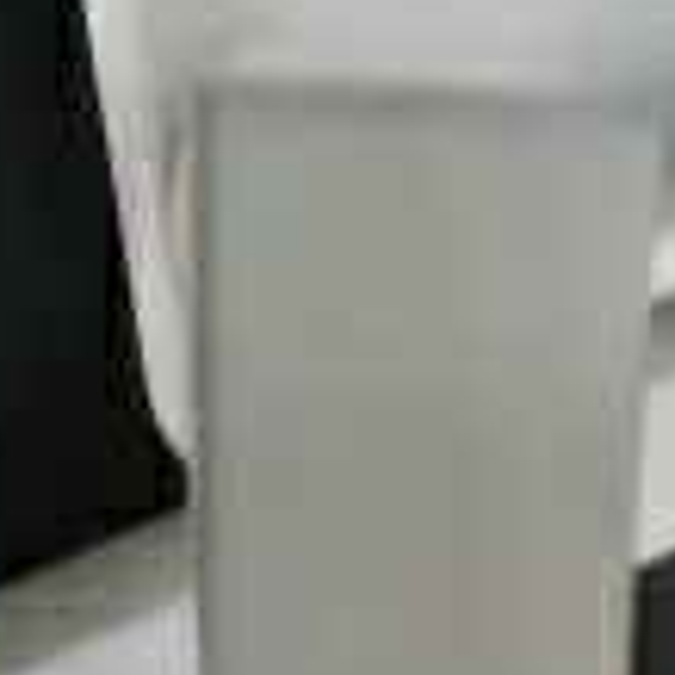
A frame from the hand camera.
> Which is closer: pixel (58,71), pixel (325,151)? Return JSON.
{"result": "pixel (325,151)"}
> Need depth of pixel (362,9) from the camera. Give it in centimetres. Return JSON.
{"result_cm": 20}
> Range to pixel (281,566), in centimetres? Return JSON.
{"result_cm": 7}
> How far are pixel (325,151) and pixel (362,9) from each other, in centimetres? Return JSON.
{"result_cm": 14}
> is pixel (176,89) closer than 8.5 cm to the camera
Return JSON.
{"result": false}
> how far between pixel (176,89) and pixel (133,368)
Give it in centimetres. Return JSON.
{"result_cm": 4}
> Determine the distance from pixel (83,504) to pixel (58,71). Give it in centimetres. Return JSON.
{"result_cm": 5}
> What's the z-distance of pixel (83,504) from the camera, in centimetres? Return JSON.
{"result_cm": 22}
